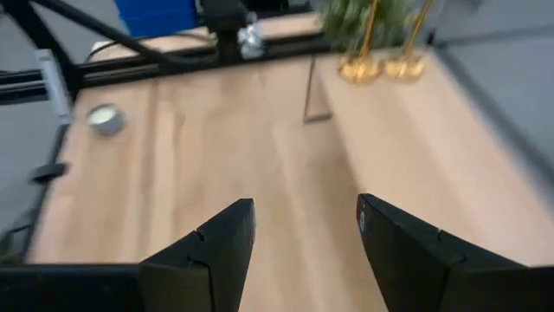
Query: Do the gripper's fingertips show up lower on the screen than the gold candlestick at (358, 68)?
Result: Yes.
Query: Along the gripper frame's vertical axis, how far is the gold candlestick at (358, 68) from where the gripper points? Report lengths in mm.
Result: 34 mm up.
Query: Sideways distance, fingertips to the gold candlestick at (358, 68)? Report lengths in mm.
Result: 112 mm right.
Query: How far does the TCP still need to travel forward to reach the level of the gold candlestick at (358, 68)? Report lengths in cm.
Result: 36.0 cm.
